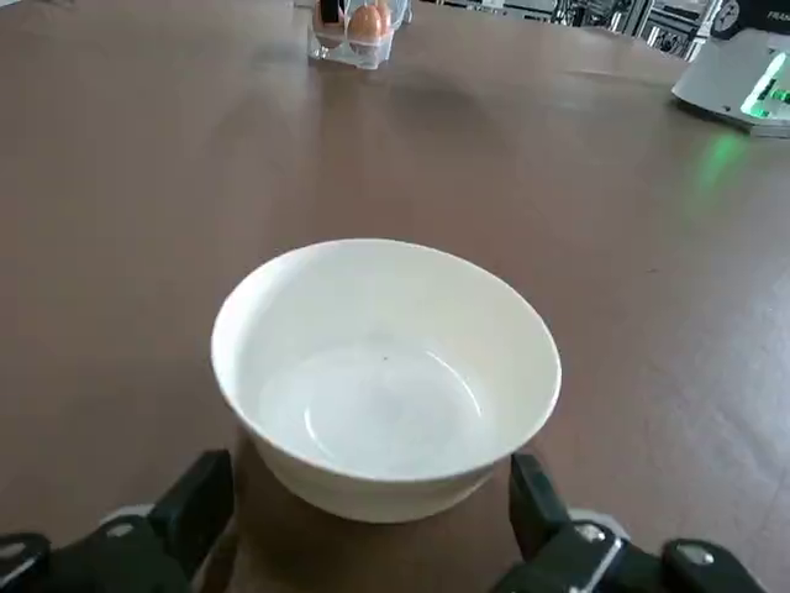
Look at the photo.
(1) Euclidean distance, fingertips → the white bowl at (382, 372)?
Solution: approx. 4.8 cm
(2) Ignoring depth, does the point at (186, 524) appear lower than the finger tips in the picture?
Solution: yes
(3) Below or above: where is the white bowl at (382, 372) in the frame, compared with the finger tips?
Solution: above
